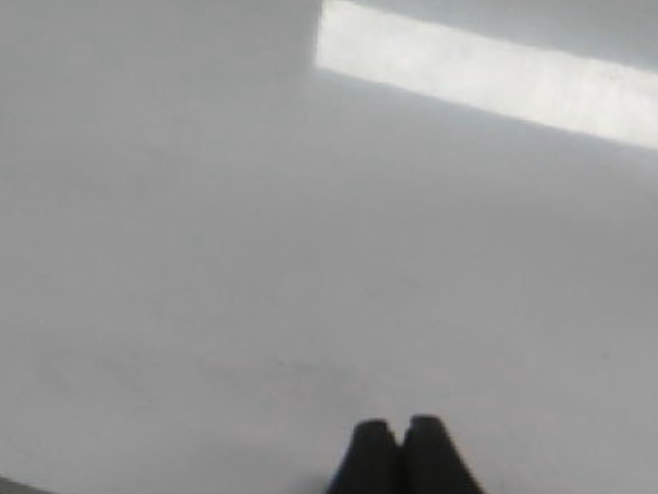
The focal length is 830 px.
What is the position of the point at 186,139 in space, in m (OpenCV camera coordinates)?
(-0.029, -0.022, 0.175)

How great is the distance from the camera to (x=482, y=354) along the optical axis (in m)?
0.165

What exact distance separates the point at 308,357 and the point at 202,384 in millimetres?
21

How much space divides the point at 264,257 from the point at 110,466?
49 millimetres

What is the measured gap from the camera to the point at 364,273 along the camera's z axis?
168 millimetres

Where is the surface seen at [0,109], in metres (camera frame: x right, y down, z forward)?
(-0.066, -0.028, 0.177)

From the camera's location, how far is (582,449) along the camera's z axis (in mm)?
161

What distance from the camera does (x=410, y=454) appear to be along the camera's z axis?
3.95 inches

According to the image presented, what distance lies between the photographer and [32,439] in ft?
0.530

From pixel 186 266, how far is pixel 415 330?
0.048 m

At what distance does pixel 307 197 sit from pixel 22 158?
0.057 m

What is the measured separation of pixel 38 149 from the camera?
0.573 ft

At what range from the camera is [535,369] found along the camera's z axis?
0.164 m

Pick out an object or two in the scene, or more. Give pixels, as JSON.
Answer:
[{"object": "board", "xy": [616, 342]}]

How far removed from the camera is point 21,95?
0.177 meters
